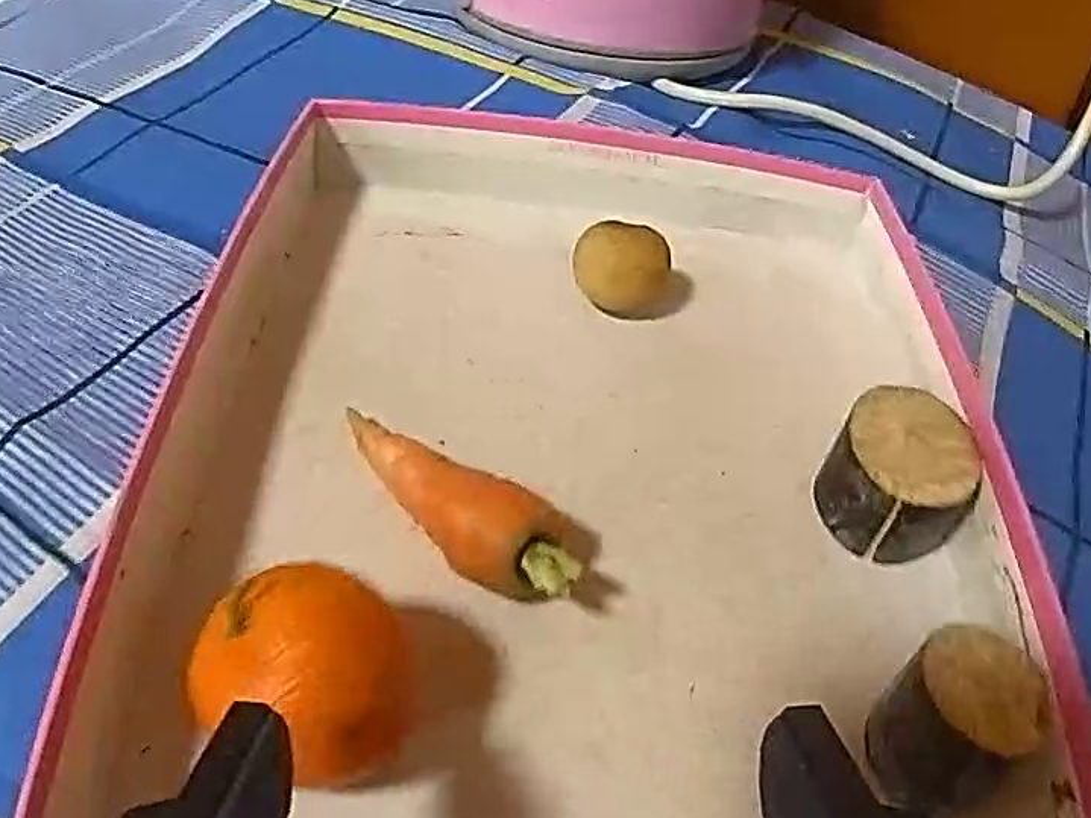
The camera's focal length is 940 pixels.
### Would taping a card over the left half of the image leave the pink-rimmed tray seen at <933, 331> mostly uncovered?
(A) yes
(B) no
A

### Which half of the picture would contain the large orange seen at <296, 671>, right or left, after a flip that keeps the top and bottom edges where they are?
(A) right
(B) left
A

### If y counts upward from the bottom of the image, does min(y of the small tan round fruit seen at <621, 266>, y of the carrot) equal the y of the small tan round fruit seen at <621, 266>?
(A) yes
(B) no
B

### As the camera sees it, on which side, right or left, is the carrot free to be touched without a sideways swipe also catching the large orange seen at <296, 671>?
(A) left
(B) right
B

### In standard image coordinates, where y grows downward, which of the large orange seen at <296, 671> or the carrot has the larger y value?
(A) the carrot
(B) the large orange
B

